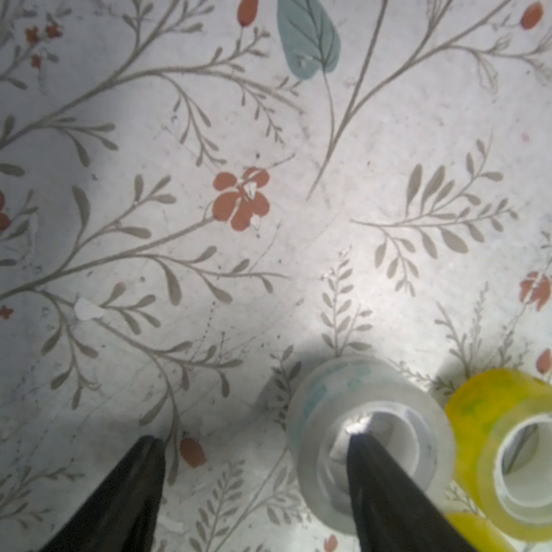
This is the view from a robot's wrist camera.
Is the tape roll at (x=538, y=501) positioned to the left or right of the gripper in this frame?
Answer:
For the tape roll at (x=538, y=501), it's right.
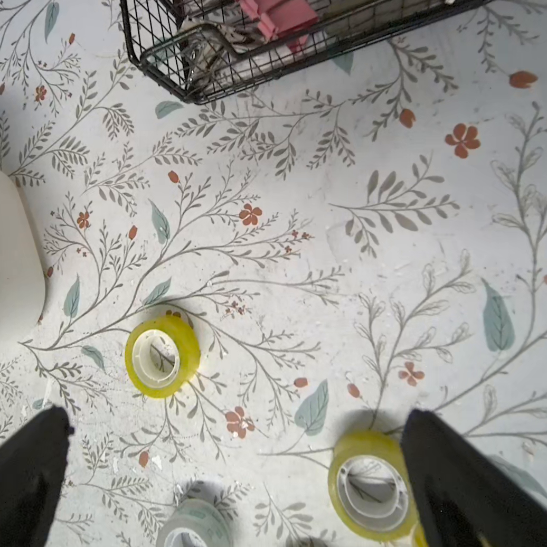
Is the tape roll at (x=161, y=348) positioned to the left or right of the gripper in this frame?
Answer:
For the tape roll at (x=161, y=348), it's left.
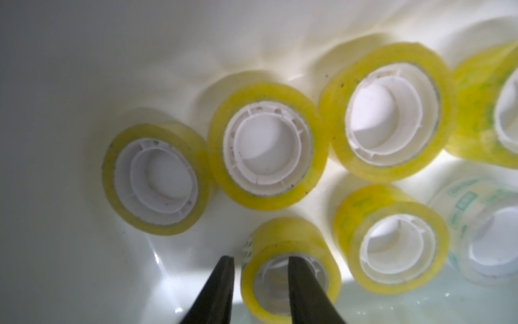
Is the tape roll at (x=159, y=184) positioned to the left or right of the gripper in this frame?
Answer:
For the tape roll at (x=159, y=184), it's left.
